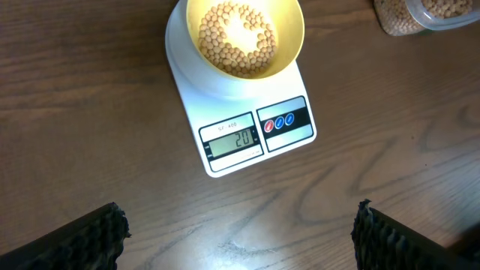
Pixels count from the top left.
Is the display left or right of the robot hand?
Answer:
Hmm, left.
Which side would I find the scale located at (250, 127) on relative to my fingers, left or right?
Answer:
Going by the photo, right.
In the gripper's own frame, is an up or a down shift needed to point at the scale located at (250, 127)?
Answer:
You'd move down.
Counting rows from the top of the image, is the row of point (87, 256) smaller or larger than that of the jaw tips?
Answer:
The row number is larger for point (87, 256).
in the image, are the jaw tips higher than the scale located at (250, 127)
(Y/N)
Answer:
N.
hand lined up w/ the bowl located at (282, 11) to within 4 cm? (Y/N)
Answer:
N
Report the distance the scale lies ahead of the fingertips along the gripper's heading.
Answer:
Looks like 19.8 cm.
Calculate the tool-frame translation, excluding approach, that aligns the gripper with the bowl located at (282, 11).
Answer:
You'd move 4.4 cm to the right and 7.7 cm up.
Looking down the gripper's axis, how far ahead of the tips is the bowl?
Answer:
Something like 22.9 cm.
